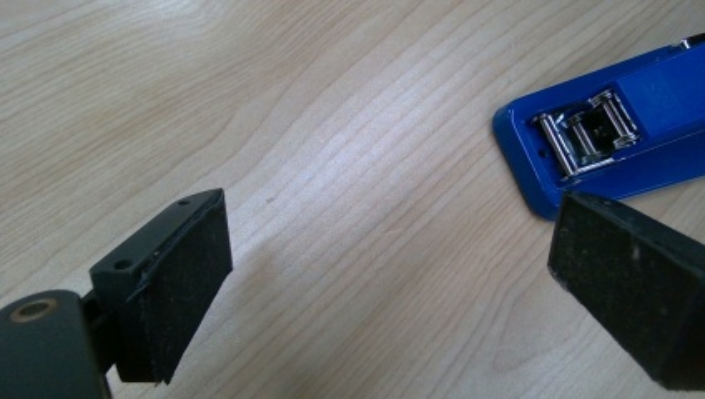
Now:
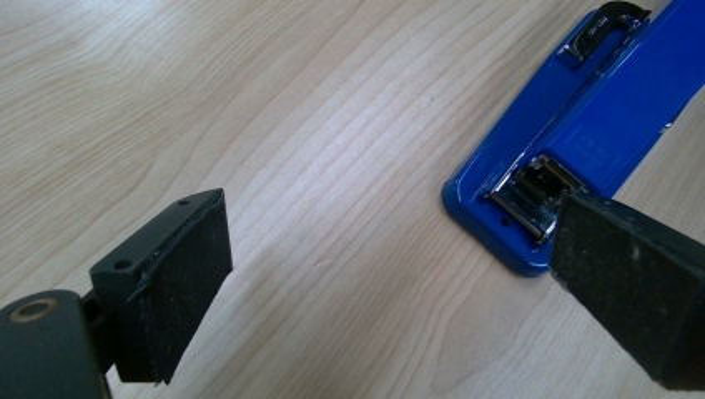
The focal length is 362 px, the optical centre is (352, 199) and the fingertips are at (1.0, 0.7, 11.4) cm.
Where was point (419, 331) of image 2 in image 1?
[484, 309]
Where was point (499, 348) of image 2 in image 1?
[562, 334]
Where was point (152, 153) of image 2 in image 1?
[232, 107]
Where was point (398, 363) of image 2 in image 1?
[460, 338]
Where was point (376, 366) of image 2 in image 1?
[438, 339]
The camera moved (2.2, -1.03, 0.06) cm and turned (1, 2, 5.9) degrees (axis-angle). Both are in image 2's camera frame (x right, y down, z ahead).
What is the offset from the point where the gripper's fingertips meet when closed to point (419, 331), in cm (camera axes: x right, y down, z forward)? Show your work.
Match in image 1: (484, 309)
Lens distortion: small
Without the rotation = (484, 309) rotated by (-1, -2, -5.9) degrees = (481, 301)
Disparity in x = 481 - 419 = 62 px
Pixels from centre = 481 - 352 = 129 px
Depth = (focal length * move right - pixels from centre * move ahead) / disparity = (362 * 2.2 - 129 * 0.06) / 62 = (796.4 - 7.74) / 62 = 788.66 / 62 = 12.7 cm
Right of the camera = (x - centre x) * depth / focal length = (419 - 352) * 12.7 / 362 = 2.4 cm
Down from the camera = (y - centre y) * depth / focal length = (331 - 199) * 12.7 / 362 = 4.6 cm
Offset = (right, down, depth) - fingertips = (2.4, 4.6, 12.7) - (1.0, 0.7, 11.4) = (1.4, 3.9, 1.3) cm
Between the fingers? no
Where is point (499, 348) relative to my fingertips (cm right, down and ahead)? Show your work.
Match in image 1: (562, 334)
Lens distortion: small
Without the rotation = (562, 334) rotated by (-1, -2, -5.9) degrees = (559, 317)
Disparity in x = 559 - 499 = 60 px
Pixels from centre = 559 - 352 = 207 px
Depth = (focal length * move right - pixels from centre * move ahead) / disparity = (362 * 2.2 - 207 * 0.06) / 60 = (796.4 - 12.42) / 60 = 783.98 / 60 = 13.1 cm
Right of the camera = (x - centre x) * depth / focal length = (499 - 352) * 13.1 / 362 = 5.3 cm
Down from the camera = (y - centre y) * depth / focal length = (348 - 199) * 13.1 / 362 = 5.4 cm
Offset = (right, down, depth) - fingertips = (5.3, 5.4, 13.1) - (1.0, 0.7, 11.4) = (4.3, 4.7, 1.7) cm
Between the fingers? no
